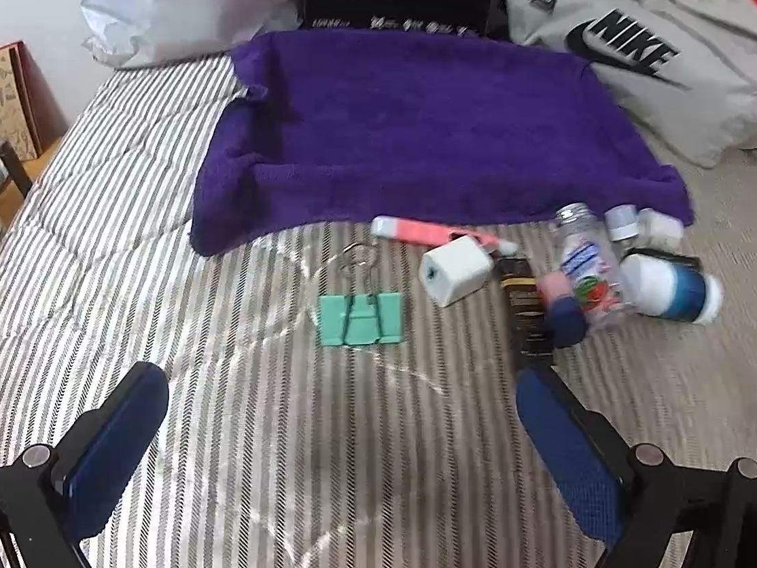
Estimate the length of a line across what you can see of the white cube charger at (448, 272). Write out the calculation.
True size ≈ 4.0 cm
Edges: (423, 286), (485, 253)
Apparent size = √((485 - 423)² + (286 - 253)²) = 70 px
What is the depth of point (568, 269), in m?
0.229
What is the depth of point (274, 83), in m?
0.331
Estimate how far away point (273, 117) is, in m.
0.309
